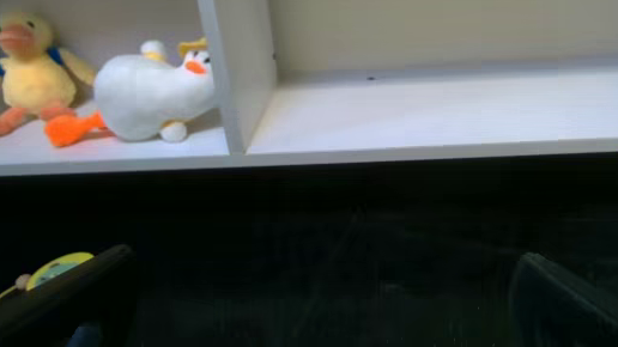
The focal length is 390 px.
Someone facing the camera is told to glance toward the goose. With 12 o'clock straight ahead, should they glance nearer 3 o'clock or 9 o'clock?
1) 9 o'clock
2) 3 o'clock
2
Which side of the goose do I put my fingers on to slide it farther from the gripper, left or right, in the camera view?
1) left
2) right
2
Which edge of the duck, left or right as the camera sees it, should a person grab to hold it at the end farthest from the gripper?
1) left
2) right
1
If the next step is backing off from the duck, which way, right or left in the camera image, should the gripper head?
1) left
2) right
2
